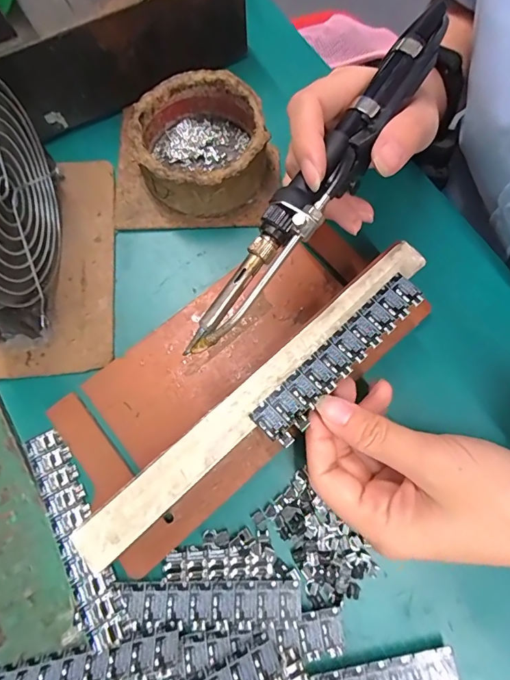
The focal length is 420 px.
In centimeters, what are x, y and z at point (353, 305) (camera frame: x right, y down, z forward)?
(5.2, -1.9, 21.9)

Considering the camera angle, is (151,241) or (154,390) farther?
(151,241)

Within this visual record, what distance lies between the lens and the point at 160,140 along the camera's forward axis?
28.5 cm

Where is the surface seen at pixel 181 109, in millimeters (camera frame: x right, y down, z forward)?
(-51, -159, 281)

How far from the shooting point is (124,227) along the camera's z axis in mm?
273

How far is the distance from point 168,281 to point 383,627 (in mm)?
220

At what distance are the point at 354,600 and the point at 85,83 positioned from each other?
33.8 cm

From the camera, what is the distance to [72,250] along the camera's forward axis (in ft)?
0.88

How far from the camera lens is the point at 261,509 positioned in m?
0.23

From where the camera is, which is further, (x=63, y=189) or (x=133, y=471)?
(x=63, y=189)

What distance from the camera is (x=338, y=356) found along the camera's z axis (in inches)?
8.30

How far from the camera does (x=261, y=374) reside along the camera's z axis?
0.697 feet

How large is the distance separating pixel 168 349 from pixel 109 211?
10.6 centimetres

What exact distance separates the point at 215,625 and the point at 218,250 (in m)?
0.20

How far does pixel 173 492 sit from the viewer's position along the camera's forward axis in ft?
0.66

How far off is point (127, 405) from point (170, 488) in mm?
61

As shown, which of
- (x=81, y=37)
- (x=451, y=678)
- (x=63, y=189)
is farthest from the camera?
(x=63, y=189)

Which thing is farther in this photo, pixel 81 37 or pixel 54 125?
pixel 54 125

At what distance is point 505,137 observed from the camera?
8.51 inches

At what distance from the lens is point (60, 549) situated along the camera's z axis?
8.85 inches

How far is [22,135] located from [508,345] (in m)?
0.31

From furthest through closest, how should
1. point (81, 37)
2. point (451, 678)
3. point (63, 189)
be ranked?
point (63, 189) → point (81, 37) → point (451, 678)

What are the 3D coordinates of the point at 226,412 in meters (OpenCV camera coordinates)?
(-0.014, 0.035, 0.208)
